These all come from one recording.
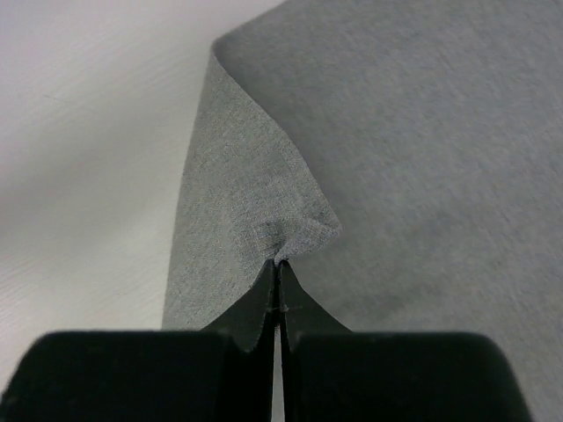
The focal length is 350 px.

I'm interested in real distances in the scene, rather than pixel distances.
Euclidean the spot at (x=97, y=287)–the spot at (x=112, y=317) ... 1.0 in.
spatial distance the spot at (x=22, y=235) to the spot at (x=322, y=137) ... 9.4 in.
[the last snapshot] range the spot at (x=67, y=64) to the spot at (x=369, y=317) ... 11.7 in.
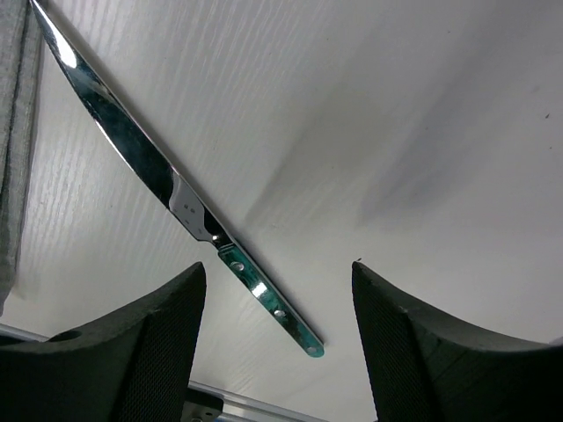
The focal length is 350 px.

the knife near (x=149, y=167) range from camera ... 6.0 in.
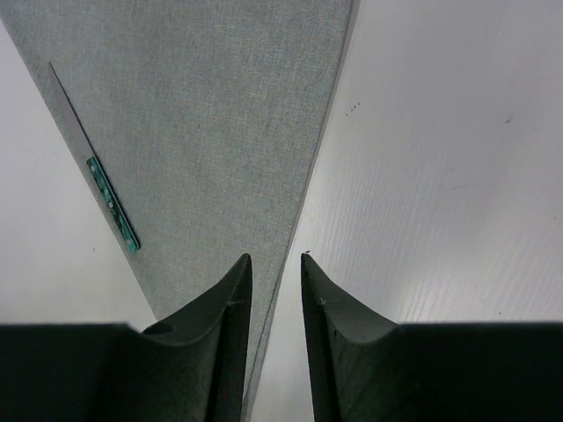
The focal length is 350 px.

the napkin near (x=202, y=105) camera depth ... 12.3 in.
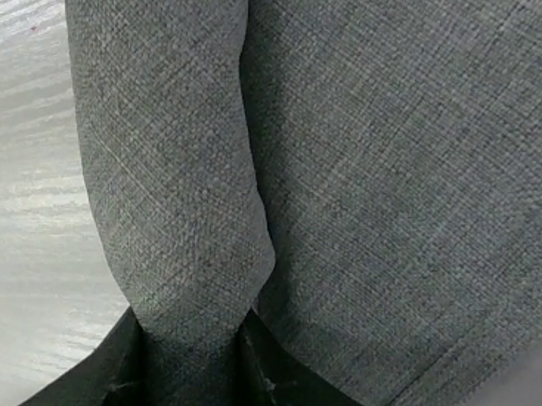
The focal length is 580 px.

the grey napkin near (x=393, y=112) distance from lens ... 4.8 in.
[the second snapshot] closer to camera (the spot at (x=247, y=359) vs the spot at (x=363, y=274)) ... The spot at (x=363, y=274).
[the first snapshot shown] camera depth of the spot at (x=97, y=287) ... 10.3 in.
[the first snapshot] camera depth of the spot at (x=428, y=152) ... 10.1 in.
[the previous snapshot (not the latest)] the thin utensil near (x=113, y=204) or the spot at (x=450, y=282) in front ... The spot at (x=450, y=282).
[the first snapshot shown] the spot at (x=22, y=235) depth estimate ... 10.3 in.
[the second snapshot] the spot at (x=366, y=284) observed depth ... 4.9 in.
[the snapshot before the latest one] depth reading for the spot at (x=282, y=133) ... 11.3 in.
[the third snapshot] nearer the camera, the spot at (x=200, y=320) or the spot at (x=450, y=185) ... The spot at (x=200, y=320).
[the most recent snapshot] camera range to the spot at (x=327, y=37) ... 4.9 in.
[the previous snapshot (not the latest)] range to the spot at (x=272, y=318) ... 12.9 in.
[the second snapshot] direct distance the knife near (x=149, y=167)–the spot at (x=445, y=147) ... 5.0 in.
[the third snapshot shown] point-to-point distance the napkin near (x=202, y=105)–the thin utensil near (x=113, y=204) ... 6.1 in.
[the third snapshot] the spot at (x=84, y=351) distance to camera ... 1.4 in.
